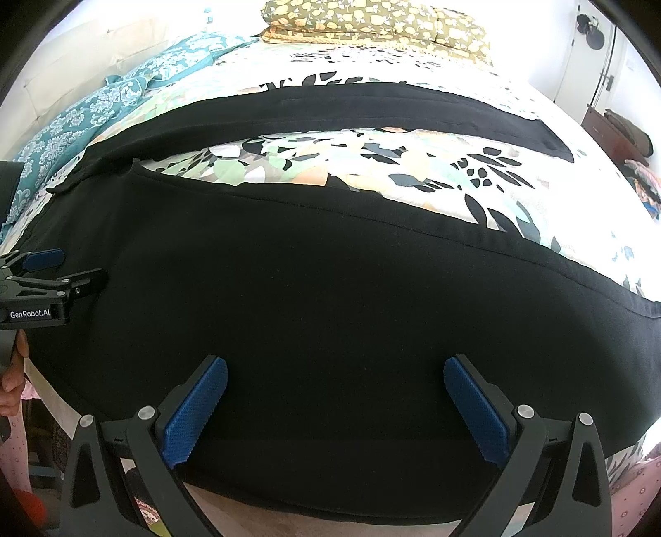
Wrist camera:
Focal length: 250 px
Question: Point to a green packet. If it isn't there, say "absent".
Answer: absent

Question: Estimate the distance between the camera and point <219, 457>. (Unit: cm)
Answer: Approx. 8.4 cm

Question: Where in the image do you see a floral-print bedspread, and how far from the camera (in cm)? If it isn't there, say "absent".
Answer: <413, 174>, 18.5 cm

